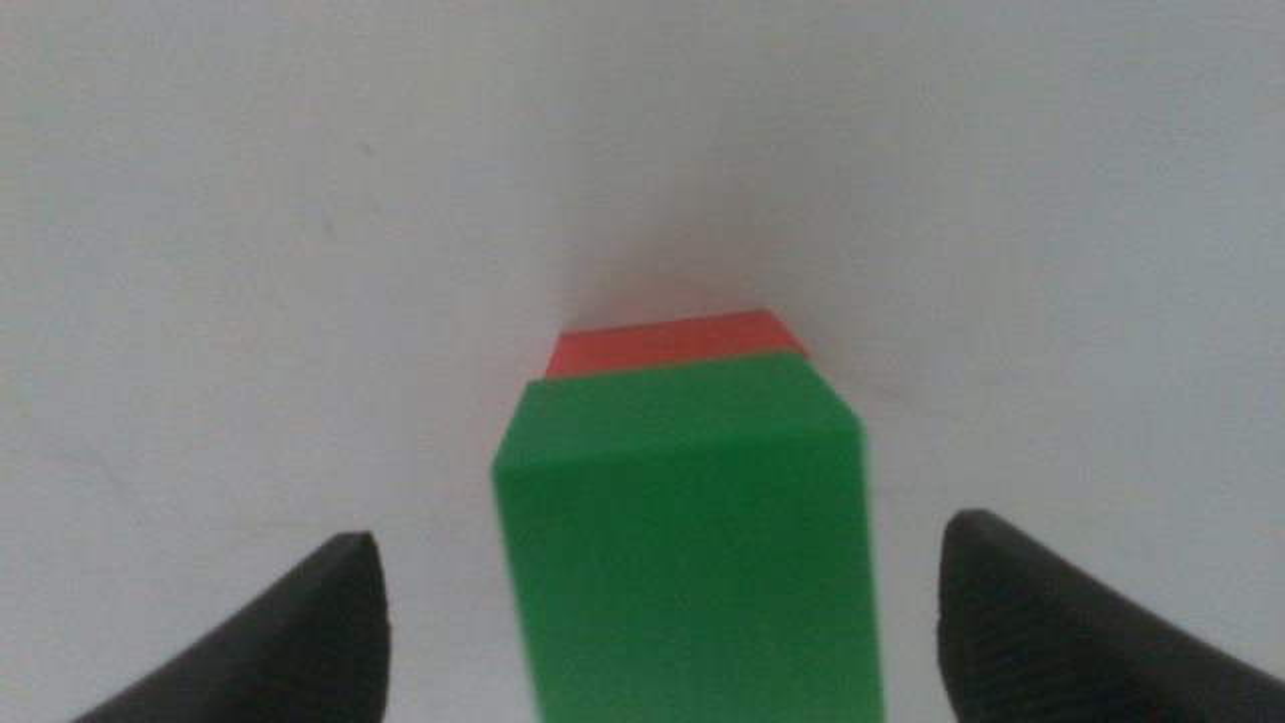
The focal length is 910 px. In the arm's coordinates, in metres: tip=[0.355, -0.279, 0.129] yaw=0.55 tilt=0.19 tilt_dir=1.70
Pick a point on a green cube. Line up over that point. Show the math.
Green cube: pixel (691, 543)
Going straight down, the gripper lands at: (668, 585)
Error right in the picture ≈ 0.004 m
Error up in the picture ≈ 0.006 m
Picture right, in the arm's axes = (cos(yaw), sin(yaw)) = (cos(0.55), sin(0.55)) = (0.853, 0.523)
Picture up, in the arm's axes = (-sin(yaw), cos(yaw)) = (-0.523, 0.853)
Move = error right × picture right + error up × picture up = 0.004 × (0.853, 0.523) + 0.006 × (-0.523, 0.853) = (0.000, 0.007) m
Target = tip + move = (0.355, -0.279) + (0.000, 0.007) = (0.355, -0.272) m
Distance to move = √(0.000² + 0.007²) = 0.007 m
Lined up already (within 0.02 m)? 0.007 < 0.02, so yes
